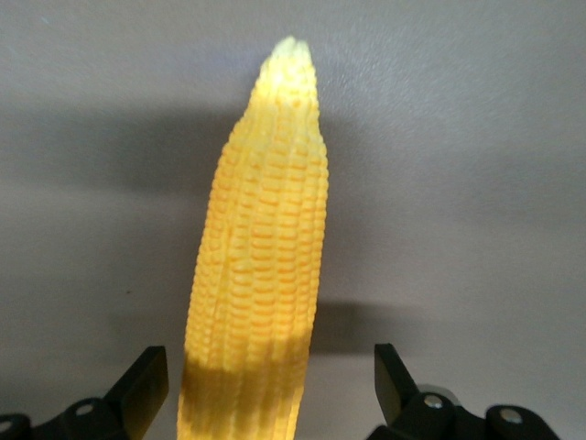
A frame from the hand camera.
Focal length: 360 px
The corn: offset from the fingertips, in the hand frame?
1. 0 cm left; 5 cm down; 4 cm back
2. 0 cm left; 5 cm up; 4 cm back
2
